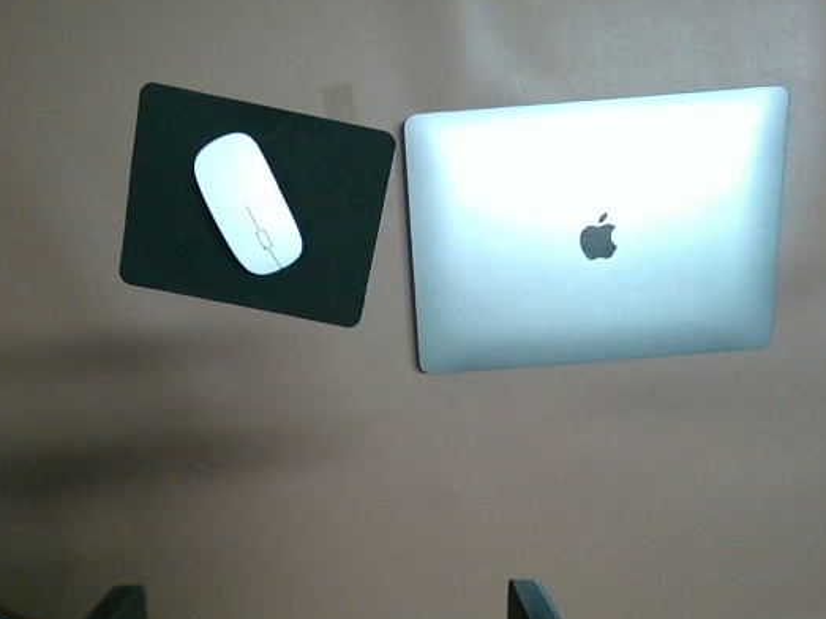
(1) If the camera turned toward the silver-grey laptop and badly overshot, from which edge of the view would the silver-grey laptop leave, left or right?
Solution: left
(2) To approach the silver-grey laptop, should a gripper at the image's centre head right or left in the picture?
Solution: right
